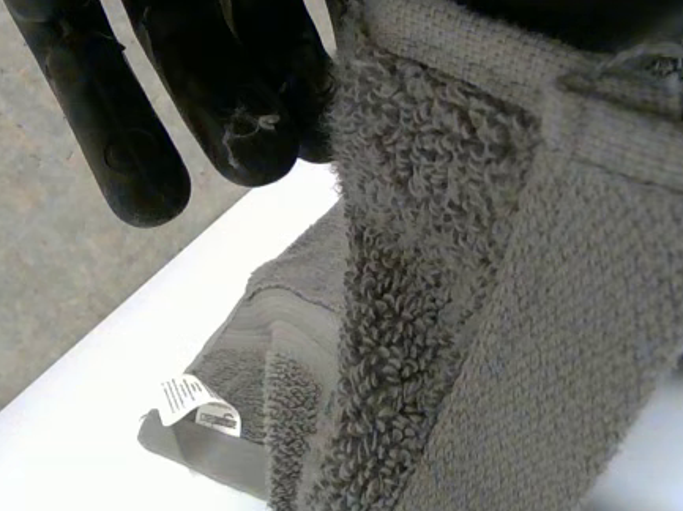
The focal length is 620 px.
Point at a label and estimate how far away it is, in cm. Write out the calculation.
Location: (191, 406)
Edge pixels: (159, 398), (236, 408)
Apparent size = √((236 - 159)² + (408 - 398)²) = 78 px
True size ≈ 3.6 cm
Distance = focal length × true size / apparent size = 620 × 3.6 / 78 = 28.6 cm
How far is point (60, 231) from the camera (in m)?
0.630
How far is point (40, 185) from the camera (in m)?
0.620
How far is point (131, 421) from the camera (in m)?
0.454
